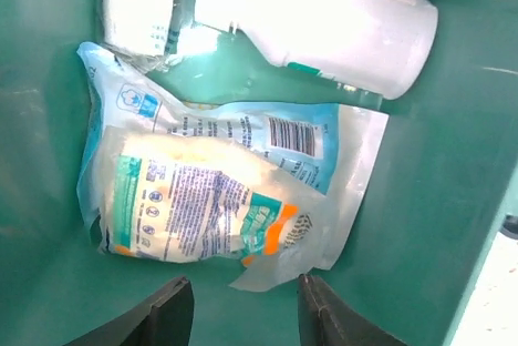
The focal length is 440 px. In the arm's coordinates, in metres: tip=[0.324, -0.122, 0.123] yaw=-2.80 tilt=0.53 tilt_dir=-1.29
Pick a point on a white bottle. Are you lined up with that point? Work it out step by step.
White bottle: pixel (321, 19)
Going straight down, the gripper lands at: (244, 233)
Offset right in the picture ≈ 0.033 m
Offset up in the picture ≈ 0.088 m
Picture right, in the arm's axes = (cos(yaw), sin(yaw)) = (cos(-2.80), sin(-2.80)) = (-0.942, -0.335)
Picture up, in the arm's axes = (-sin(yaw), cos(yaw)) = (0.335, -0.942)
Move = offset right * picture right + offset up * picture up = 0.033 * (-0.942, -0.335) + 0.088 * (0.335, -0.942) = (-0.002, -0.094) m
Goal = tip + move = (0.324, -0.122) + (-0.002, -0.094) = (0.322, -0.216) m
Length of the move = sqrt((-0.002)^2 + (-0.094)^2) = 0.094 m
Lined up (within 0.02 m)? 0.094 >= 0.02, so no
